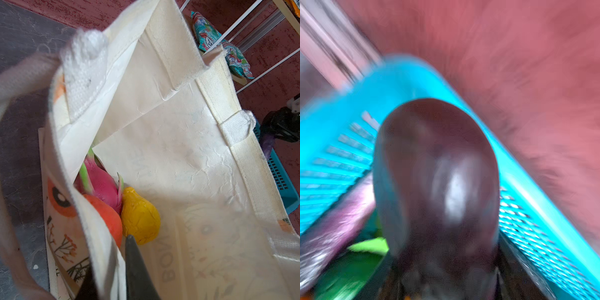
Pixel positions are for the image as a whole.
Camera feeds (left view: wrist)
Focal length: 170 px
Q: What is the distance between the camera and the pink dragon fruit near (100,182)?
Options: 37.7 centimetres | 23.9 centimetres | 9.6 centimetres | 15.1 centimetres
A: 23.9 centimetres
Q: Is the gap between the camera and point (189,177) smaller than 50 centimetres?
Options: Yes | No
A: Yes
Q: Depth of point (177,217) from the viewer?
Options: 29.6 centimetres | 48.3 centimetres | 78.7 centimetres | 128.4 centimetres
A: 29.6 centimetres
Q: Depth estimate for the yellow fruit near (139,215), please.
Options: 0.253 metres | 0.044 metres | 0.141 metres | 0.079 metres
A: 0.253 metres
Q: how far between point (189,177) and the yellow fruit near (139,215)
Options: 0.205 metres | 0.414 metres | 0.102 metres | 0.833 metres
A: 0.102 metres
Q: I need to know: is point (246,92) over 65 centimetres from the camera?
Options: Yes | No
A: Yes
